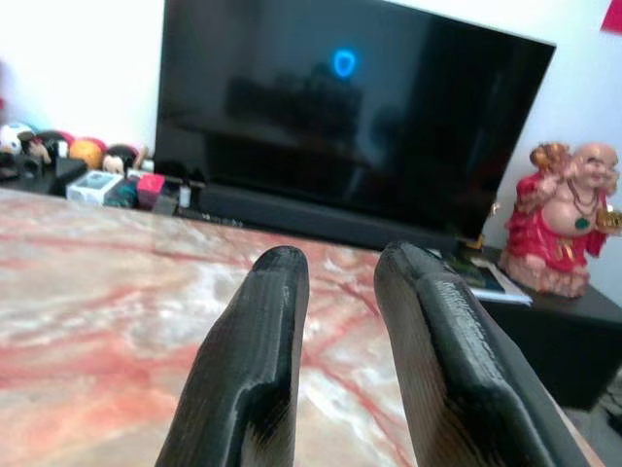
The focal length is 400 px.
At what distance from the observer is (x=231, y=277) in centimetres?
56.9

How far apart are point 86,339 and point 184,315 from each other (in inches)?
4.06

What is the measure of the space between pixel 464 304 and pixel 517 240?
1.36 m

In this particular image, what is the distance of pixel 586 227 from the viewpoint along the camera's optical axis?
1184 millimetres

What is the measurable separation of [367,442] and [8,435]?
28.6cm

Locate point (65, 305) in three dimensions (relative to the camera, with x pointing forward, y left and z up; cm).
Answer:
(44.3, 28.4, -8.3)

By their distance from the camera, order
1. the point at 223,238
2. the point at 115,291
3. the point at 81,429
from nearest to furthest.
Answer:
the point at 81,429, the point at 115,291, the point at 223,238

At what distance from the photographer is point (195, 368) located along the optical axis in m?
0.06

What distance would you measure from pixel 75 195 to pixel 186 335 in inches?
29.92

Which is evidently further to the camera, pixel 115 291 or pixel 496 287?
pixel 496 287

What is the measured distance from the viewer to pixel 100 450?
11.68 inches

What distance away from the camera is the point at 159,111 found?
44.69 inches

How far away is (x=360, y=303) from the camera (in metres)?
0.58

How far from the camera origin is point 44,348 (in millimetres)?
378

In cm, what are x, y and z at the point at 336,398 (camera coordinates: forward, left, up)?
(39.3, -2.1, -16.7)

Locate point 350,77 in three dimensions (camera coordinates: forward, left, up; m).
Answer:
(1.104, -0.097, 0.435)

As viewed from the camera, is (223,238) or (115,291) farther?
(223,238)

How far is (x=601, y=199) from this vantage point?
118.4cm

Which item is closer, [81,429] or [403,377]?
[403,377]

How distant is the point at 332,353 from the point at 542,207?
40.75 inches

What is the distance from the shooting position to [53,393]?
33.4cm

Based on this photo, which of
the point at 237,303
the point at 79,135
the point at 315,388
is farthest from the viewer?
the point at 79,135
